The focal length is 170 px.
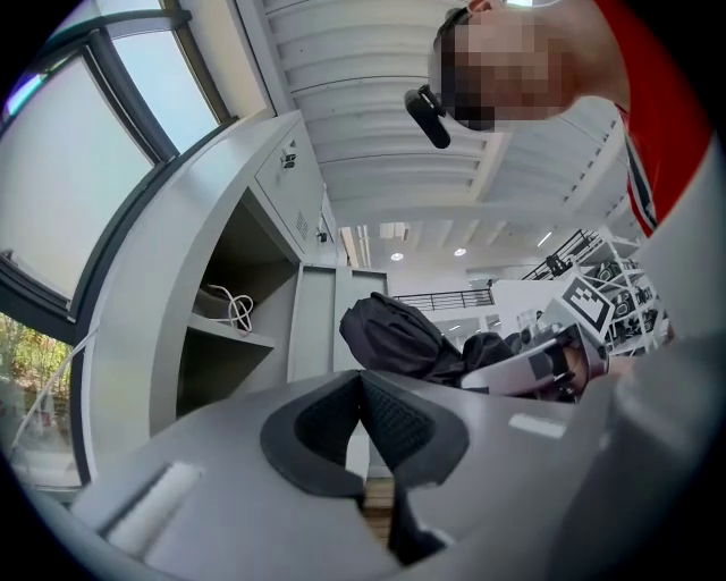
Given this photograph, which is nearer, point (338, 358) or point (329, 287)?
point (338, 358)

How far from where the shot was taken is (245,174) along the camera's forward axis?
8.50 inches

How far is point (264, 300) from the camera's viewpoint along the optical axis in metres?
0.43

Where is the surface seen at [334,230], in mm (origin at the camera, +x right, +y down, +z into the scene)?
(-135, -287, 820)

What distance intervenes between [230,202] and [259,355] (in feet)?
1.12

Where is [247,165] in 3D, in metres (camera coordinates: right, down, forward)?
(-0.189, -0.206, 0.217)

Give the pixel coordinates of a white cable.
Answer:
[231,301]

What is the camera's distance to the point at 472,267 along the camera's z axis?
5495 mm

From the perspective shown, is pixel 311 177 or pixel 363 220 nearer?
pixel 311 177

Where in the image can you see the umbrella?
[391, 335]

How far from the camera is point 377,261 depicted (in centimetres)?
600.4

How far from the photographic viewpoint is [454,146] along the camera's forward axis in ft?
4.07

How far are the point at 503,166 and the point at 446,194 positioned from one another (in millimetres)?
740

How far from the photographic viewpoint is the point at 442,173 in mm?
1514

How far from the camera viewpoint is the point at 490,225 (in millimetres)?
4267

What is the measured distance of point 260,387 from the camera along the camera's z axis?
1.095 ft

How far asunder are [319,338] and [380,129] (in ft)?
5.58

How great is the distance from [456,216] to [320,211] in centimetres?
176.4

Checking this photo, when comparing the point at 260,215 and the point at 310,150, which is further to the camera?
the point at 310,150
